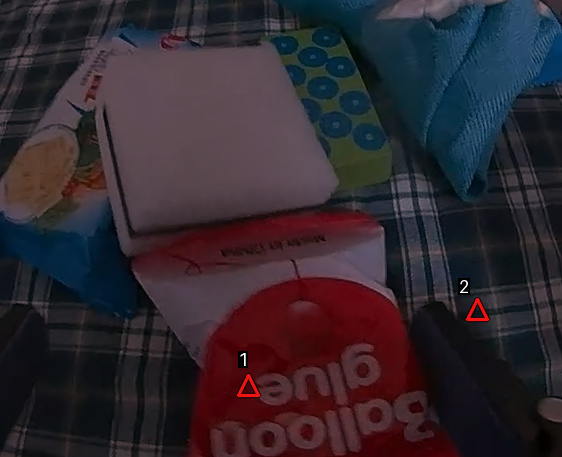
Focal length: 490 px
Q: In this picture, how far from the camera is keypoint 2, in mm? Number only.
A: 128
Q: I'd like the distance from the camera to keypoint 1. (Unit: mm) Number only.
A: 90
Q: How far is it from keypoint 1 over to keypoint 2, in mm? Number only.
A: 72
